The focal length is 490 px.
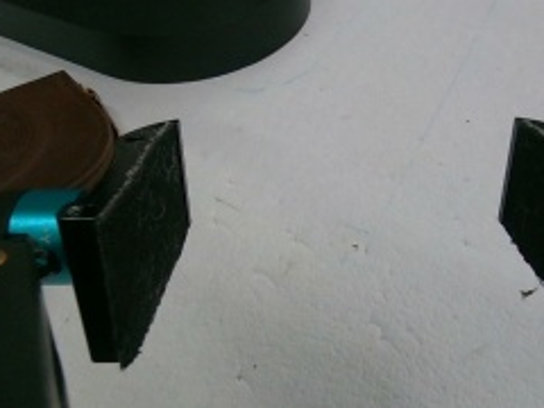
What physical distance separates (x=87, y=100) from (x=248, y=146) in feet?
0.237

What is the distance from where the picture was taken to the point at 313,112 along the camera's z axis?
23.7cm

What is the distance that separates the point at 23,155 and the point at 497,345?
7.37 inches

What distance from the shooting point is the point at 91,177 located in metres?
0.190

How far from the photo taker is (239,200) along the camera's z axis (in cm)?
20.7

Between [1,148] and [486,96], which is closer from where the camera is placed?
[1,148]

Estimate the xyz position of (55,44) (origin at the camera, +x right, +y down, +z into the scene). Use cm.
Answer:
(-11.9, -8.8, 27.5)

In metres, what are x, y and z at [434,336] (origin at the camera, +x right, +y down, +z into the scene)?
(0.054, 0.044, 0.162)

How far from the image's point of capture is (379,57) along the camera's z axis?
10.23 inches

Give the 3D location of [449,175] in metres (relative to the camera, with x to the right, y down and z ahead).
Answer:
(0.076, -0.012, 0.204)

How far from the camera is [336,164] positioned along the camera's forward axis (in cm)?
21.5

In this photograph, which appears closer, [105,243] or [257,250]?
[105,243]

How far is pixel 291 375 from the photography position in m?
0.160

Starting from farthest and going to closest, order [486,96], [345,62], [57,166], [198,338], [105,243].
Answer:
[345,62], [486,96], [57,166], [198,338], [105,243]

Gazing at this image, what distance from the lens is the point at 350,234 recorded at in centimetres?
19.1

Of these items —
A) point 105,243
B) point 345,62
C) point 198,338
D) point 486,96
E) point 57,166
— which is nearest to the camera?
point 105,243

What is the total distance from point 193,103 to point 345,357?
0.485 feet

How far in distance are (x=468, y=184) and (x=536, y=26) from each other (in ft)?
0.440

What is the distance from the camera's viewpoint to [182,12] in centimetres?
30.7

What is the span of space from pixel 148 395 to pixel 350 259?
0.082 meters

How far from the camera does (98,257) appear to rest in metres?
0.077

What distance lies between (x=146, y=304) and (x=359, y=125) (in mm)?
160

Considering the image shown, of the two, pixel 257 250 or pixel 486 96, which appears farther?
pixel 486 96
